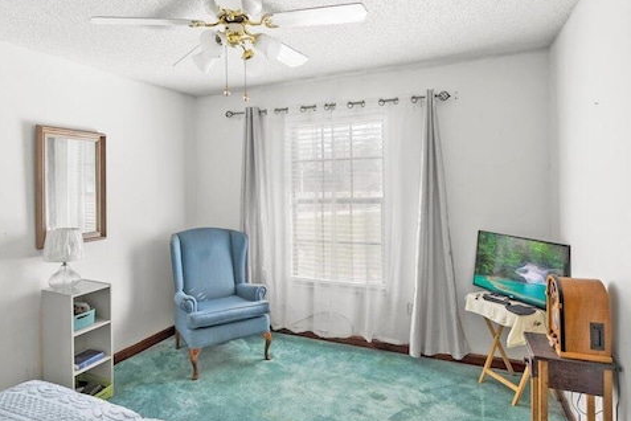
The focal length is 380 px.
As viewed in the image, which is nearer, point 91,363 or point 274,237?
point 91,363

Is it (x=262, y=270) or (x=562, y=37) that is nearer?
(x=562, y=37)

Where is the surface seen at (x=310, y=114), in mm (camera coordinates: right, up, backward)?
(-60, 928, -3641)

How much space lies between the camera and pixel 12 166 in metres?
2.46

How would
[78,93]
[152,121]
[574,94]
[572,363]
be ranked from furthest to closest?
[152,121] > [78,93] > [574,94] > [572,363]

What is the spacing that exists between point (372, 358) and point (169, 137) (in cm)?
286

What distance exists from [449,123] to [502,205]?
78 centimetres

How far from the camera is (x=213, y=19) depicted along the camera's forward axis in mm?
2145

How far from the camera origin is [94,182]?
3.03m

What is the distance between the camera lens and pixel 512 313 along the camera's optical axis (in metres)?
2.58

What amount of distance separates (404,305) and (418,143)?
1412 millimetres

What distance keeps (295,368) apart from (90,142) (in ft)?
8.10

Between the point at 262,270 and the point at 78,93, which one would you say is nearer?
the point at 78,93

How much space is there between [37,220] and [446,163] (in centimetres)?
317

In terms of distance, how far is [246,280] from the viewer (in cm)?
370

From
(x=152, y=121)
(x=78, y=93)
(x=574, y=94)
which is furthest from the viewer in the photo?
(x=152, y=121)

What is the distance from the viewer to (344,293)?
365cm

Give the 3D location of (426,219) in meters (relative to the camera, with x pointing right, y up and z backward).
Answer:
(0.90, -0.06, -3.22)

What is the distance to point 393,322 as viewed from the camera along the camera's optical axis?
3494 mm

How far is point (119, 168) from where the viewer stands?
129 inches

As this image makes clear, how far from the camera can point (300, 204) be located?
12.3ft

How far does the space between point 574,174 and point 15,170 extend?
3605mm

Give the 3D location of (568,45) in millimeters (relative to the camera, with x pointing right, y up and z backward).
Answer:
(1550, 1021, -2408)
